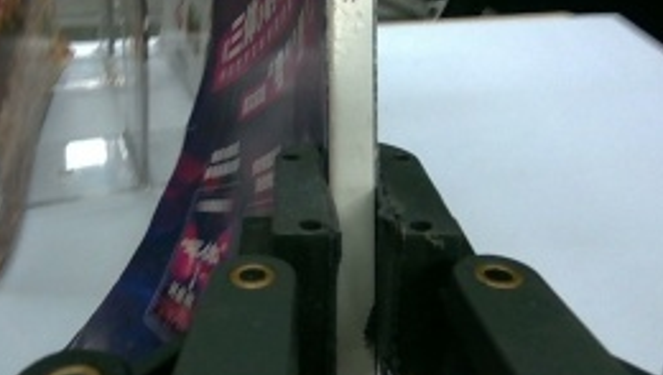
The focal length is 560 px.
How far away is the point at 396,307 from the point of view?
8.3 cm

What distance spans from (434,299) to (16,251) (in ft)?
0.819

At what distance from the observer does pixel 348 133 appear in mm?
92

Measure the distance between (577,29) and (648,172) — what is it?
0.219 metres

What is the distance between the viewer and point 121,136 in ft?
1.083

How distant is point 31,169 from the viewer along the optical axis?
29.4cm

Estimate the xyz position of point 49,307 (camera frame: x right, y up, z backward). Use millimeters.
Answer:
(-130, -55, -250)

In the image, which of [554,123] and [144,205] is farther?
[554,123]

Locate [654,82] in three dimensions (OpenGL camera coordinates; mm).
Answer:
(310, 101, -544)

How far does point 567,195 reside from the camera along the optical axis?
1.291 feet

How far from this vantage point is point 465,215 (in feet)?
1.168

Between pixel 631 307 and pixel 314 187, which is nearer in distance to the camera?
pixel 314 187

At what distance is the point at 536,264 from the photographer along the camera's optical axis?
0.342 m

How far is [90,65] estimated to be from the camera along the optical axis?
1.220 feet

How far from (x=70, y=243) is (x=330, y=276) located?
0.236 meters

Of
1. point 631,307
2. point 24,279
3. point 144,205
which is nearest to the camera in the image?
point 24,279

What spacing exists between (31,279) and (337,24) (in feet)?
0.756
